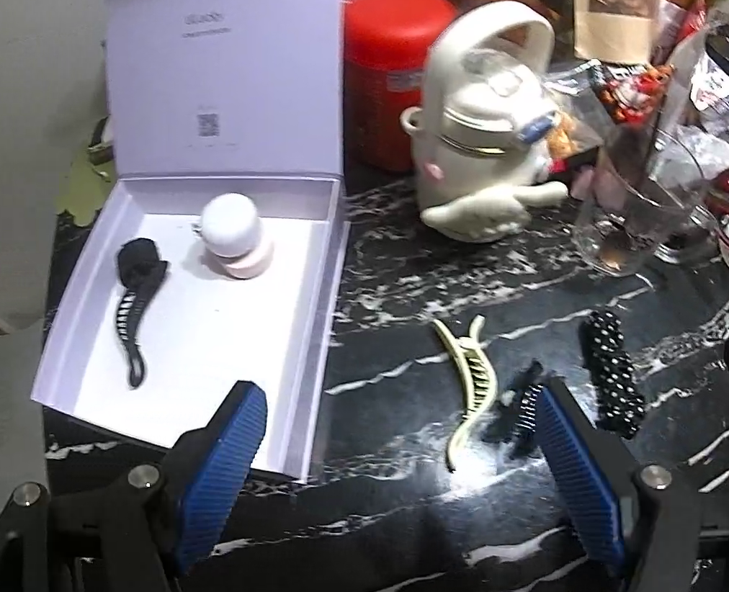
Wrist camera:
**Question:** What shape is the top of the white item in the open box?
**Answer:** It is rounded, like a ball.

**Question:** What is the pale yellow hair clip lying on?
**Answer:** A black marble-patterned surface

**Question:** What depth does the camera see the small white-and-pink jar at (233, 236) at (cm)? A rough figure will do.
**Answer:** 33

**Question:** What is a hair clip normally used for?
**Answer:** Holding hair in place

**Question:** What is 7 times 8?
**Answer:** 56

